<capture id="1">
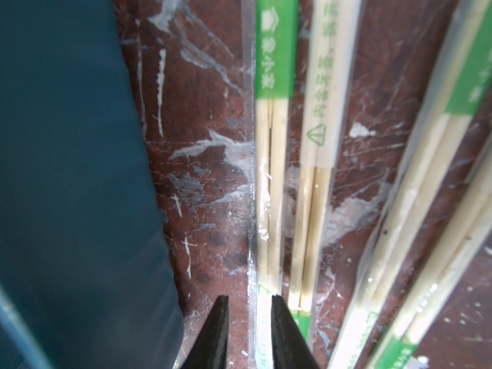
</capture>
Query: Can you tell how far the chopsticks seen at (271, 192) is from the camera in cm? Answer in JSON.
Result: {"answer_cm": 8.6}
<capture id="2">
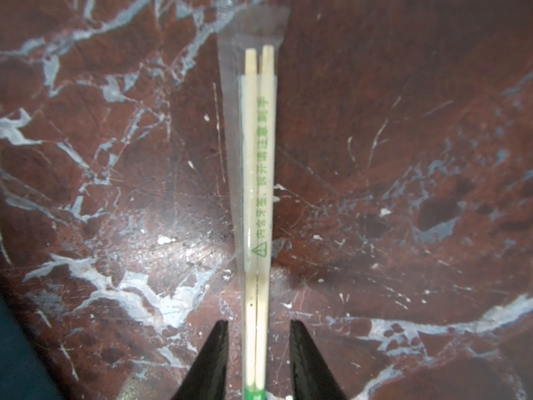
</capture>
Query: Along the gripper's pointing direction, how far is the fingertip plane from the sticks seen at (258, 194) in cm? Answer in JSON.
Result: {"answer_cm": 1.8}
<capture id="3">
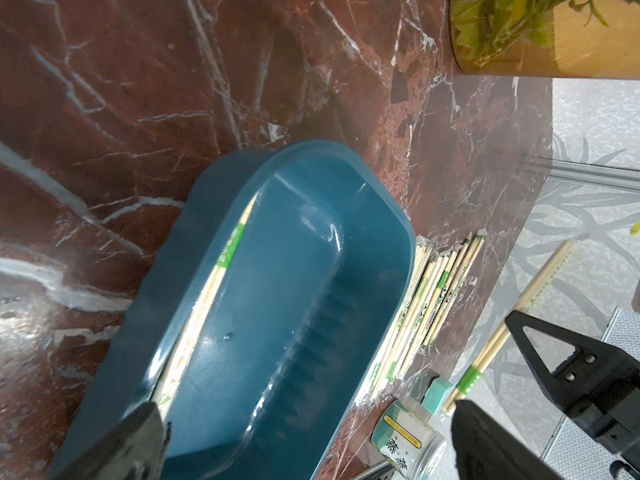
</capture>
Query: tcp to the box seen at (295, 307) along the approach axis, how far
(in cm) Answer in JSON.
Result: {"answer_cm": 12.7}
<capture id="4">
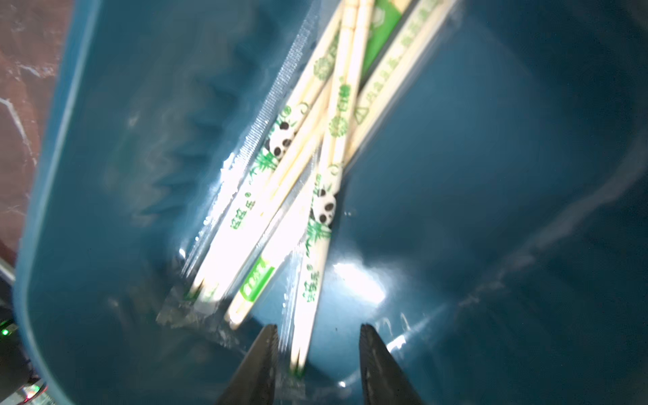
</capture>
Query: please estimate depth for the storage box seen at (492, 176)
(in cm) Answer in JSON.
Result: {"answer_cm": 9.4}
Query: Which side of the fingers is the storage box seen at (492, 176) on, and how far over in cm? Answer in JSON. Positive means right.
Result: {"right_cm": 7.1}
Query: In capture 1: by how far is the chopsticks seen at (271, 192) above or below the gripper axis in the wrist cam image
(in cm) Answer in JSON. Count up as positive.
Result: {"up_cm": 4.7}
